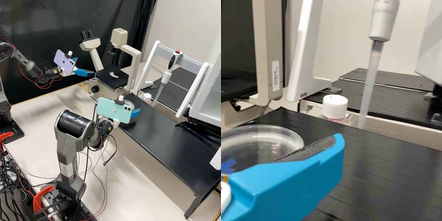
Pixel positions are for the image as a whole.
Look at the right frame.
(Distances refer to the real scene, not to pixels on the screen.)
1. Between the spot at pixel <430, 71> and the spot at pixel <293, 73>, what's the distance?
0.278 m
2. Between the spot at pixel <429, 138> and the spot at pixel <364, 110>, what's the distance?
0.102 m
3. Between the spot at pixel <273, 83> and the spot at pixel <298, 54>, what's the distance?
0.061 m
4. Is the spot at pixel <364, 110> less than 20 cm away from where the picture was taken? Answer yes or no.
no
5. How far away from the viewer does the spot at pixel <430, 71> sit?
0.453 m
